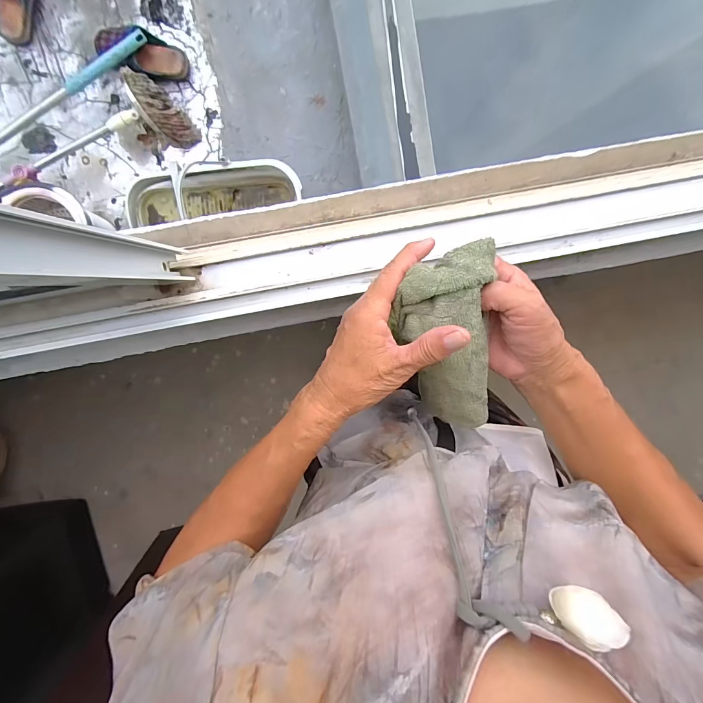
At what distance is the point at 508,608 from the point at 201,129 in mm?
1382

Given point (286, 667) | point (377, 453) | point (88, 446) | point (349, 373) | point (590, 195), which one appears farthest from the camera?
point (88, 446)

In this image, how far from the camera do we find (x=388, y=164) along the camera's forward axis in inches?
42.43

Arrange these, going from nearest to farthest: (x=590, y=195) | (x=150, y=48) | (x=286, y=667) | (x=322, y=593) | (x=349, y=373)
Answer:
(x=286, y=667) → (x=322, y=593) → (x=349, y=373) → (x=590, y=195) → (x=150, y=48)

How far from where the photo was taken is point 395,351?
10.84 inches

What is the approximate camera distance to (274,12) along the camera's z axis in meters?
1.126

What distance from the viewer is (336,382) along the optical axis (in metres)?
0.278

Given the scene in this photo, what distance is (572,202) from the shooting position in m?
0.404

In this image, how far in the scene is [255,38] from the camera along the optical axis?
1.132 m

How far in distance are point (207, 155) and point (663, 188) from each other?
117.8 cm

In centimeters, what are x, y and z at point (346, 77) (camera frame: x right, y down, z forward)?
(-1.4, -78.9, 105.0)

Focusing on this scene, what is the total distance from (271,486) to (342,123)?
1.222 meters

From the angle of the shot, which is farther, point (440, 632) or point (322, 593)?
point (322, 593)

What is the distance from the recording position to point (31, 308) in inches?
15.10

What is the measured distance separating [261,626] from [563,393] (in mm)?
275

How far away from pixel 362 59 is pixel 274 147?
0.357 m

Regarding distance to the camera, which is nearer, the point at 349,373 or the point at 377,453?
the point at 349,373

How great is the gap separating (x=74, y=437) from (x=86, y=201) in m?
0.767

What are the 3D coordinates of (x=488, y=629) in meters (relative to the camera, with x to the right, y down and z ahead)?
(0.066, 0.134, 0.175)

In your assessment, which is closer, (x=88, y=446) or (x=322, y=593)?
(x=322, y=593)

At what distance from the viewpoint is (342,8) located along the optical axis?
3.316ft

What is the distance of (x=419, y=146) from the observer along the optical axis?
1067 millimetres

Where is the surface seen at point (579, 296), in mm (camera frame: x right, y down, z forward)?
(760, -184, 1214)
